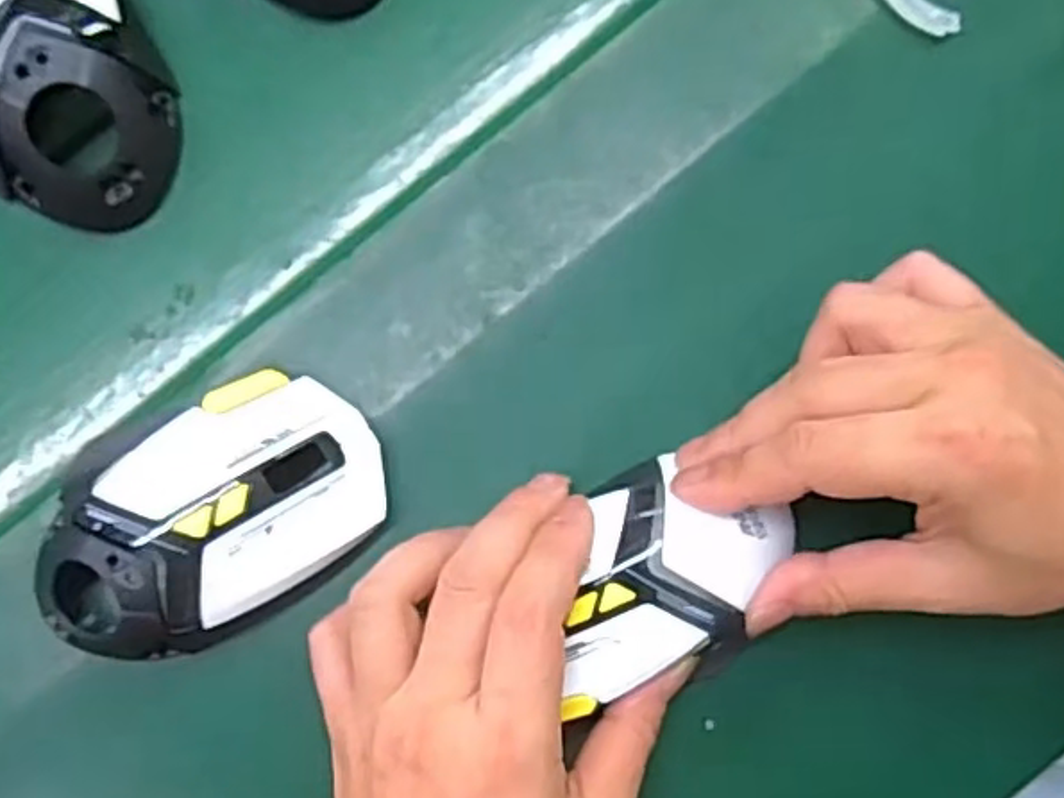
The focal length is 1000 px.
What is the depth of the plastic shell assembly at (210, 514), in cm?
32.5
